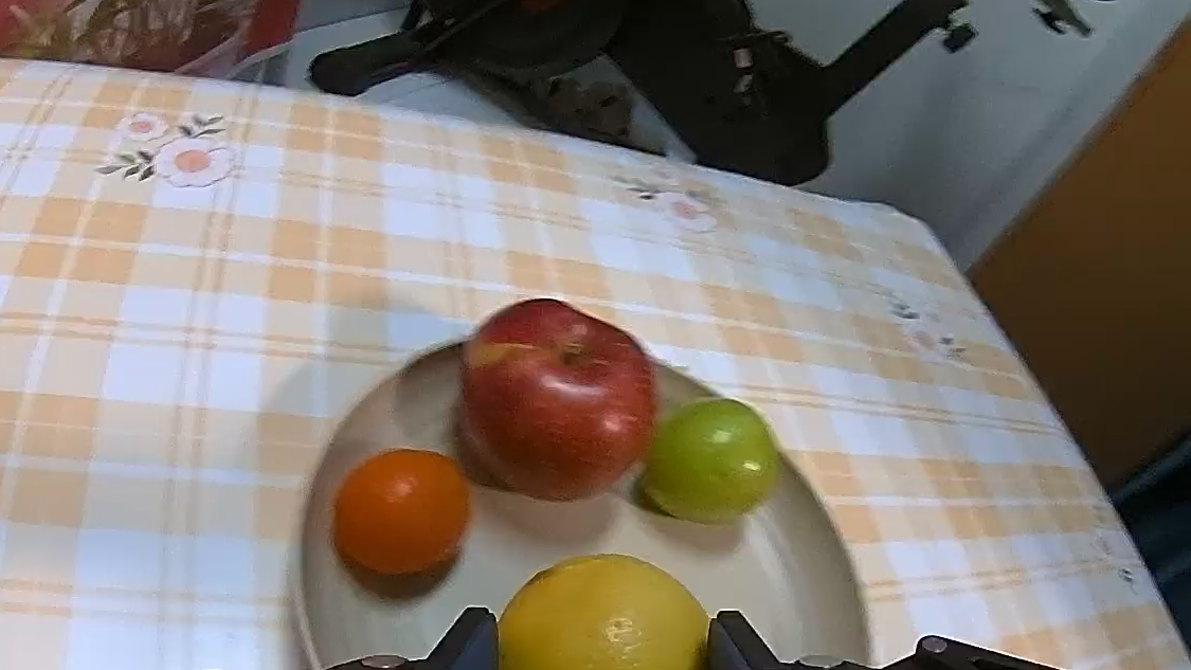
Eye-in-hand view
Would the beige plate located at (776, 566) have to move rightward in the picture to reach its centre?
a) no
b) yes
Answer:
a
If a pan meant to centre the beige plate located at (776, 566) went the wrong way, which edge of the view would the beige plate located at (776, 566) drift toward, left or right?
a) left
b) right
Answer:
b
